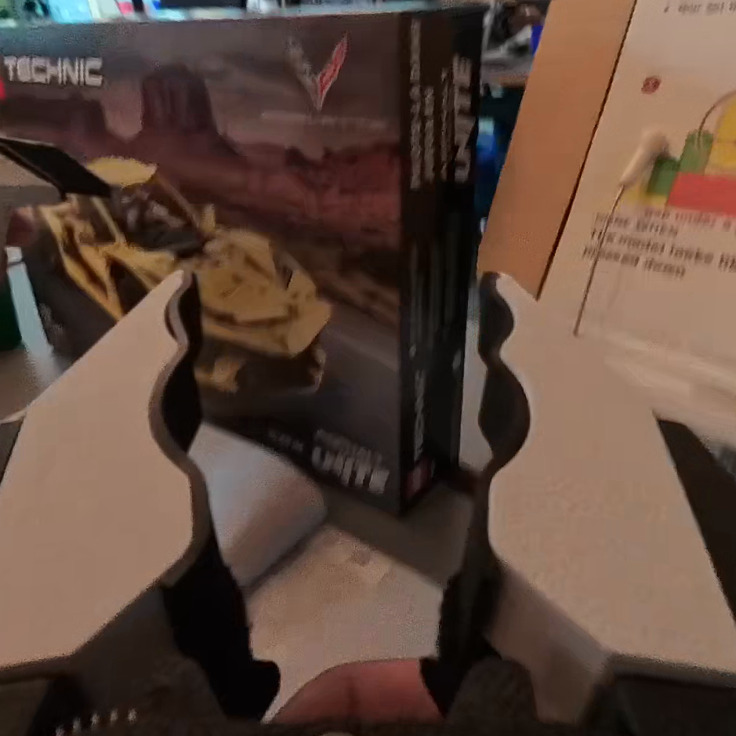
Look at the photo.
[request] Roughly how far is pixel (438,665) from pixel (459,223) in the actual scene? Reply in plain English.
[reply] Around 0.202 metres.
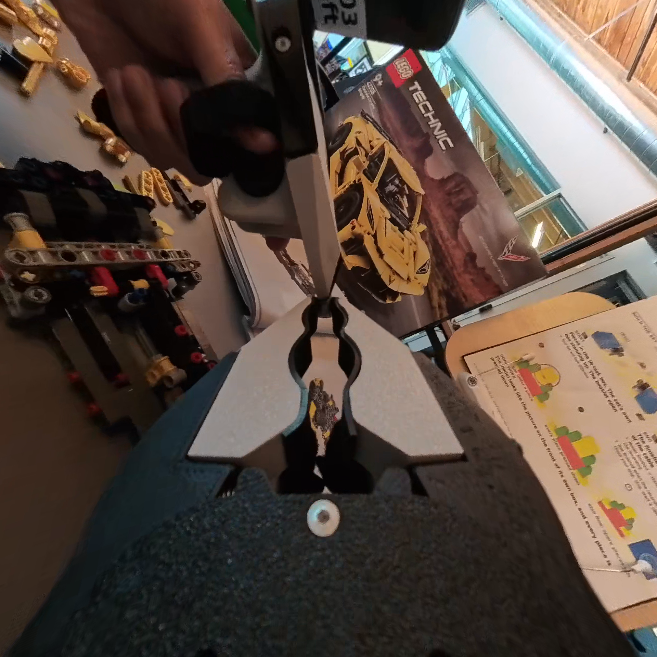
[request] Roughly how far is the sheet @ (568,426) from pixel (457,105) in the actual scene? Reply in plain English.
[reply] Around 5.591 metres.
